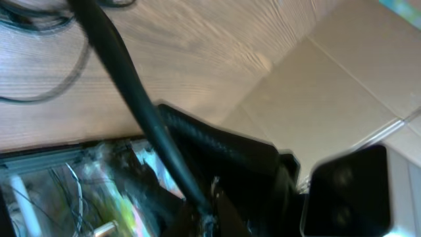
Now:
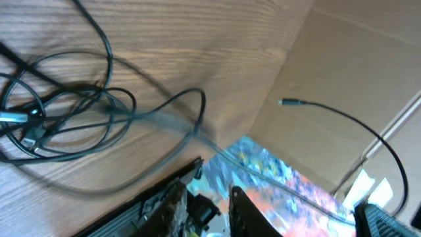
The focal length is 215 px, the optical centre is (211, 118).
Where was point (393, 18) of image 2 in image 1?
[365, 69]
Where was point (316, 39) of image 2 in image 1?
[300, 65]
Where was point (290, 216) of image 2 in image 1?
hidden
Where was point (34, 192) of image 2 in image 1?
out of view
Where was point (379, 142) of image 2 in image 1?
hidden
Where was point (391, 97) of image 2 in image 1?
[343, 136]
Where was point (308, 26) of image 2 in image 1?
[298, 51]
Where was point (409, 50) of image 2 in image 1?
[369, 101]
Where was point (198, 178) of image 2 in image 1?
[149, 151]
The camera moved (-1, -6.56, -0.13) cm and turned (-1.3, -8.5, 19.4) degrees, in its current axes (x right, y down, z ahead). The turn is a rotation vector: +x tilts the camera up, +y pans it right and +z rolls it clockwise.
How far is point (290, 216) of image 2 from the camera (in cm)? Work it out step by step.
Same point in image 1: hidden, so can't triangulate
Estimated depth ~ 105.3 cm
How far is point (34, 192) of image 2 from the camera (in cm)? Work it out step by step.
Same point in image 1: out of view, so can't triangulate
Estimated depth ~ 28.9 cm
